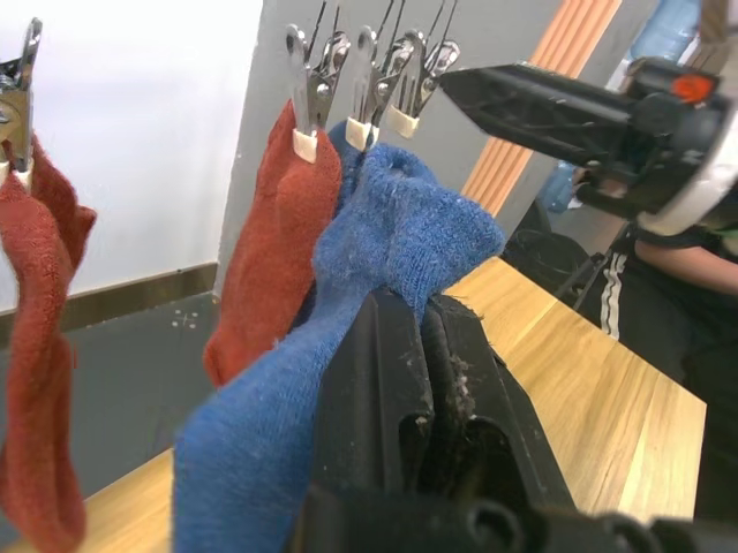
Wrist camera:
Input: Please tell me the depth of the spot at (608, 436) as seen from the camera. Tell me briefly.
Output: Roughly 0.422 m from the viewpoint.
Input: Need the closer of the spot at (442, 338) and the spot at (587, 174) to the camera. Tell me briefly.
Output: The nearer one is the spot at (442, 338).
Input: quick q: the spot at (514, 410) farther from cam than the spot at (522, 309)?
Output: no
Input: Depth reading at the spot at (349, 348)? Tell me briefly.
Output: It's roughly 0.075 m from the lens.
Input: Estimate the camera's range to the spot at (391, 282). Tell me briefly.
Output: It's 0.094 m away.
